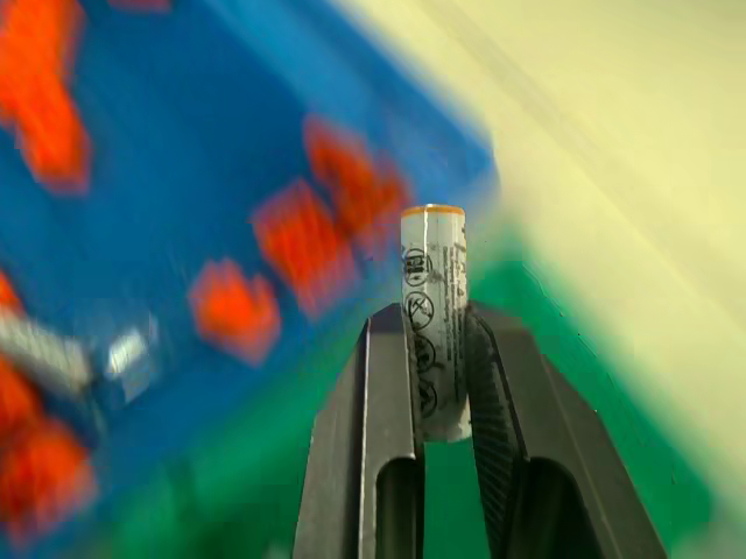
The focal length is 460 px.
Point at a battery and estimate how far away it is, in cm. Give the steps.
Position in the image: (434, 230)
Edge pixels: (433, 205), (438, 440)
Size in the image = sqrt((438 - 433)^2 + (440 - 205)^2) = 235 px
Actual size: about 4.8 cm
Distance from the camera = focal length * actual size / size in the image = 460 * 4.8 / 235 = 9.4 cm
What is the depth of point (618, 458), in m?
0.06
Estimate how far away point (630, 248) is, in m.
0.20
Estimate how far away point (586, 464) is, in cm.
5.9
